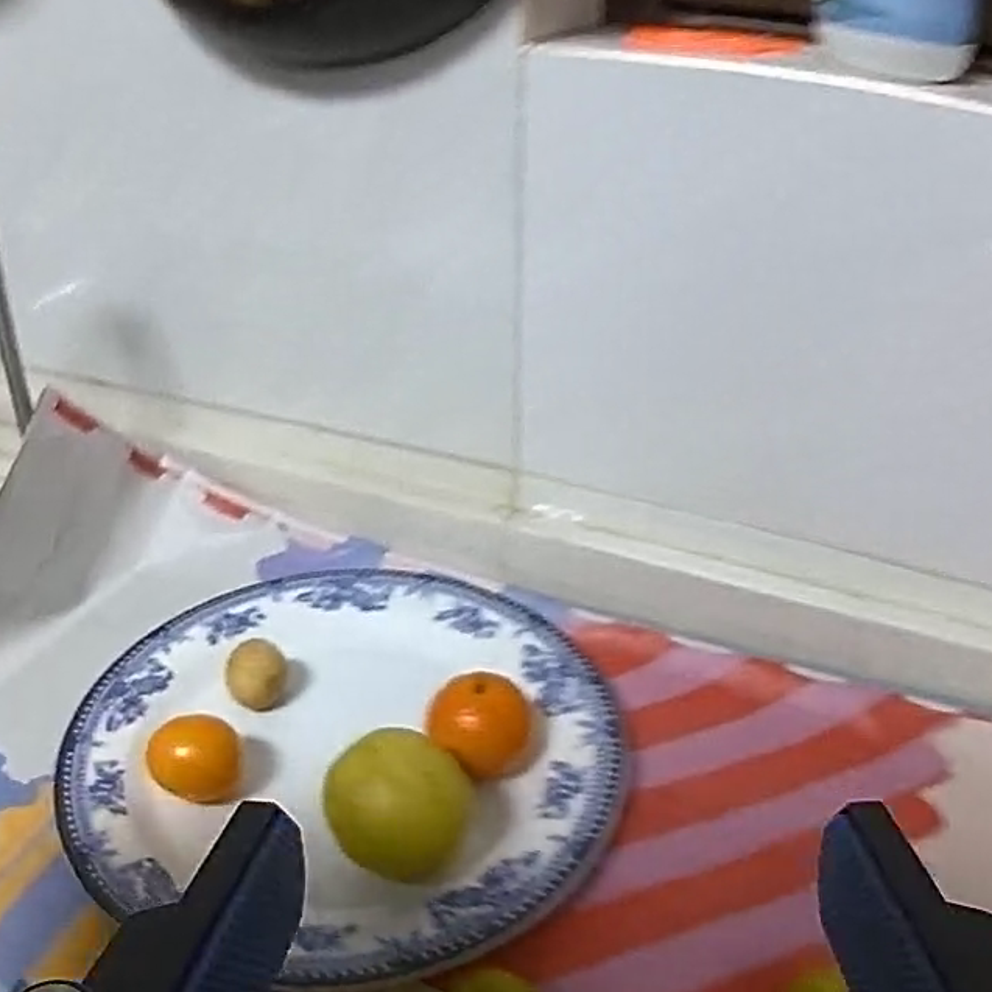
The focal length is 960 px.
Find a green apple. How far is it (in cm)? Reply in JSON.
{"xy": [394, 795], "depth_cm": 29.3}
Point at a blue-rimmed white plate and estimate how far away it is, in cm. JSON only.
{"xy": [369, 640], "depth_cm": 41.5}
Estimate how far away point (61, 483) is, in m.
0.422
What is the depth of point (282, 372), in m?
0.454
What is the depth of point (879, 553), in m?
0.377
